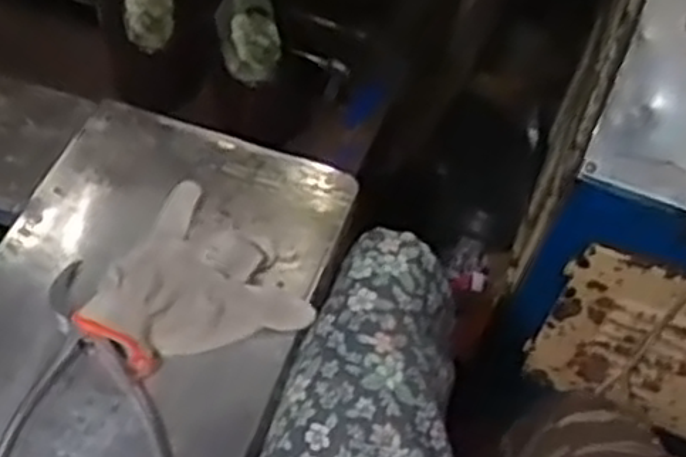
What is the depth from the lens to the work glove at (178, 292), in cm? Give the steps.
Opposite edges: (169, 192), (308, 326)
Real size parallel to the image plane ≈ 13.5 cm
Size in pixels = √((308 − 169)² + (326 − 192)²) = 193 px
Focal length ≈ 950 px
Depth = focal length × real size ÷ size in pixels = 950 × 13.5 ÷ 193 = 66.5 cm
